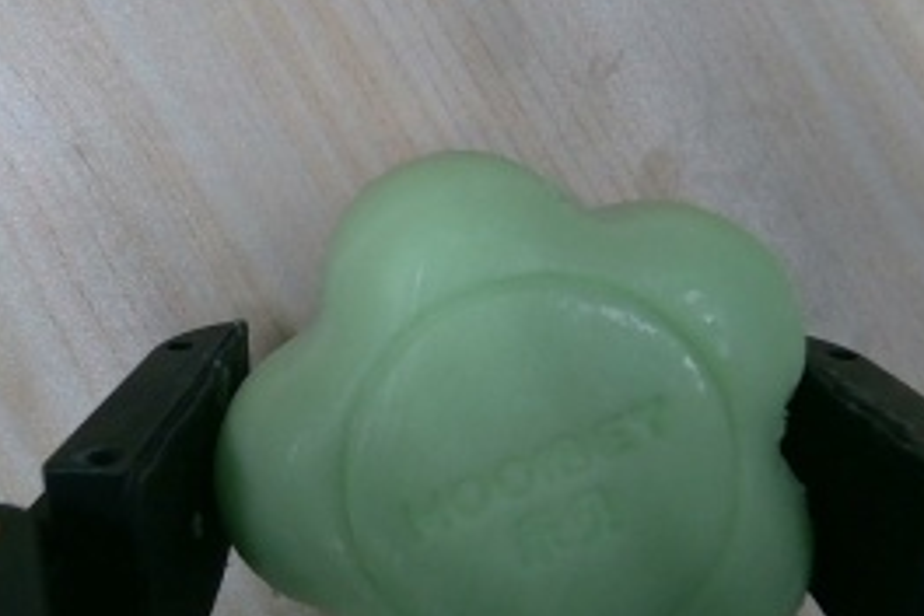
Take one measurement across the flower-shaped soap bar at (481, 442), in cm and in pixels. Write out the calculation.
True span ≈ 5.1 cm
Edges: (222, 442), (775, 442)
Span in pixels = 775 - 222 = 553 px
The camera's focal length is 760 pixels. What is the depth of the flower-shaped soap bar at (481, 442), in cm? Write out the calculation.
Distance from the camera = focal length · true span / span in pixels = 760 · 5.1 / 553 = 7.0 cm
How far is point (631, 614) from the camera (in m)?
0.077
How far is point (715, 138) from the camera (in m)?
0.107
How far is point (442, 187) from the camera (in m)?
0.067
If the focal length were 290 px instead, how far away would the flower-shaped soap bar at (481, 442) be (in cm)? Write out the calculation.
Distance from the camera = focal length · true span / span in pixels = 290 · 5.1 / 553 = 2.7 cm
